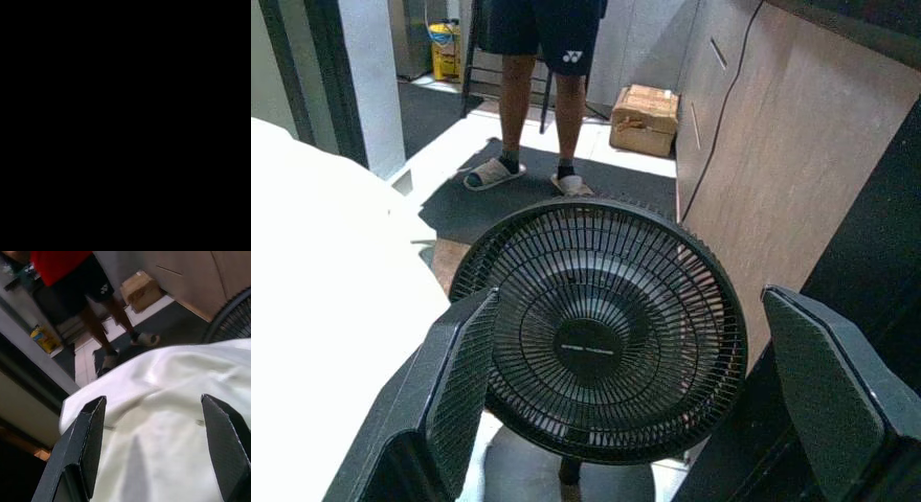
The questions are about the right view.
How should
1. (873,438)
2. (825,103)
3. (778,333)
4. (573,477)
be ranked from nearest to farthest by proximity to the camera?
(873,438) → (778,333) → (825,103) → (573,477)

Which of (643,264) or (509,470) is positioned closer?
(643,264)

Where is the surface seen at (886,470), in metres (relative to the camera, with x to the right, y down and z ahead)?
(0.049, 0.036, 0.070)

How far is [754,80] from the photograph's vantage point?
914 mm

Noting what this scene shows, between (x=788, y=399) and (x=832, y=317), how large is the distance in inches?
1.00

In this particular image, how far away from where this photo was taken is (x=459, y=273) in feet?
1.57

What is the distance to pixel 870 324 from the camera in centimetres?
29.2

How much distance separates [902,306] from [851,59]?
37.5 centimetres

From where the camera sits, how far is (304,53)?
1004 mm

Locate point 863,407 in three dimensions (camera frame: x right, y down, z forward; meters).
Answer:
(0.047, 0.027, 0.072)

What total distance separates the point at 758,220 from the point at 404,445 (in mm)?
746

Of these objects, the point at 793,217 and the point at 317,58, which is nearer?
the point at 793,217

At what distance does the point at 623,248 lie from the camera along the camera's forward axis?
0.45m

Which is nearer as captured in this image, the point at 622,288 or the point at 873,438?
the point at 873,438

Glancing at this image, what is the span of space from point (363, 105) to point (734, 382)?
1.19 metres

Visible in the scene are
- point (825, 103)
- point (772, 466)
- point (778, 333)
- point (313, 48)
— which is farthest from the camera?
point (313, 48)

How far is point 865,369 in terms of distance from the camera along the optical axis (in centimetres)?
7.6

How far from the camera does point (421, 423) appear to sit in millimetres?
69

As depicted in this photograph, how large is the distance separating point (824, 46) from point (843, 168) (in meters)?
0.23

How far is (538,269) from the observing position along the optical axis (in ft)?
1.55

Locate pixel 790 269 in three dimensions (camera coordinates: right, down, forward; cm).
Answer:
(27.3, 3.1, 56.7)

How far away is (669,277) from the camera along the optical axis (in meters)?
0.45

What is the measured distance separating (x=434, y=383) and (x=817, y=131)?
24.39 inches
